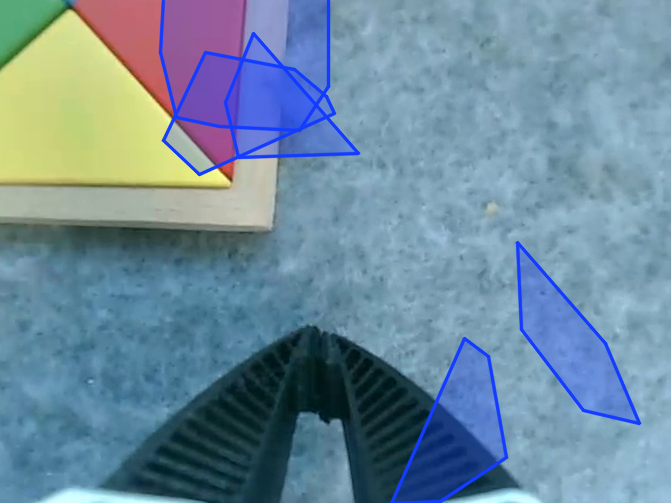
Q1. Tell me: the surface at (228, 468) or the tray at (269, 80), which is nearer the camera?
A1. the surface at (228, 468)

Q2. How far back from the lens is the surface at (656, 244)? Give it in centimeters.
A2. 13.2 centimeters

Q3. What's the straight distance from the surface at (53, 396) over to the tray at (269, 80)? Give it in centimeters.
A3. 10.0 centimeters

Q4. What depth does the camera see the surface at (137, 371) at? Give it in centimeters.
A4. 14.1 centimeters

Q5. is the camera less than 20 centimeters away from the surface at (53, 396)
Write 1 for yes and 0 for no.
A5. 1

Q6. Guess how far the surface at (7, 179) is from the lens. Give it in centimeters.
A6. 14.3 centimeters

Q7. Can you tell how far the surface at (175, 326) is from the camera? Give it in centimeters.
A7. 14.2 centimeters

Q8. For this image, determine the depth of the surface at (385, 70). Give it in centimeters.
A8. 14.6 centimeters

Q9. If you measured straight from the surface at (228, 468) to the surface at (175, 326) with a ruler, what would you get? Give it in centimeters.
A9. 6.3 centimeters

